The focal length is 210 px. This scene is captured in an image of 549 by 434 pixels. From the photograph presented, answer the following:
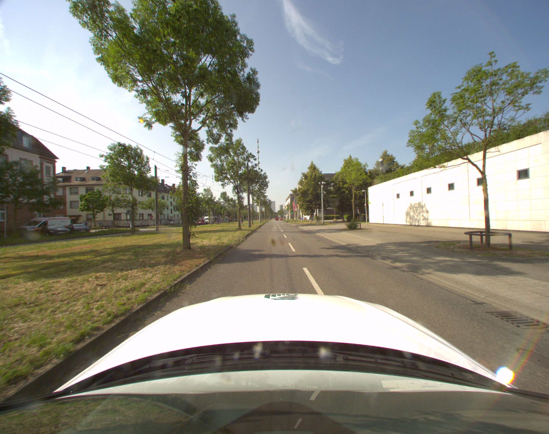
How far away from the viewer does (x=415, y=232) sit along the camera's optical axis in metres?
14.6

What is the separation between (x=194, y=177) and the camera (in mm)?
8281

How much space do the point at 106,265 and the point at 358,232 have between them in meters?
16.2

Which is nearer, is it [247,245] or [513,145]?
[247,245]

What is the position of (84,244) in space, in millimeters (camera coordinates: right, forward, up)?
(-12363, 13124, -1780)

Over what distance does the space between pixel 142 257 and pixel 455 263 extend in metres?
10.1

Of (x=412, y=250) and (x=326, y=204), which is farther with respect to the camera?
(x=326, y=204)

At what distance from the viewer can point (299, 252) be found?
345 inches

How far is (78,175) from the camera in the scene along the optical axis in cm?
5085

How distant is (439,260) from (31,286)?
34.8 feet

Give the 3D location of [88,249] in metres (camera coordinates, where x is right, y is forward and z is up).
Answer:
(-9.30, 10.04, -1.64)

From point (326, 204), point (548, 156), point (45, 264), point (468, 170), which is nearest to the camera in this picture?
point (45, 264)

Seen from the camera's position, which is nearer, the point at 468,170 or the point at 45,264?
the point at 45,264

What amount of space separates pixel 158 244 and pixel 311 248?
26.4 ft

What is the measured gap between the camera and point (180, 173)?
27.2 ft

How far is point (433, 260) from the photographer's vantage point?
6.58 meters

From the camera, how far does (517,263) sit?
573 cm

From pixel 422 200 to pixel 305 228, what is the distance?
12.5 m

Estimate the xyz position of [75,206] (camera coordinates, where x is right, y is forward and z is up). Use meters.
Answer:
(-47.59, 48.17, 2.25)

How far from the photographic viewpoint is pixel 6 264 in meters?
6.84

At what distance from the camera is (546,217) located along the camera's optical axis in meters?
11.2

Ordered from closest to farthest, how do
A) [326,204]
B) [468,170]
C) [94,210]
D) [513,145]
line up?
1. [513,145]
2. [468,170]
3. [326,204]
4. [94,210]

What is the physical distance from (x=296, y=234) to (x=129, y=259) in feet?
42.6
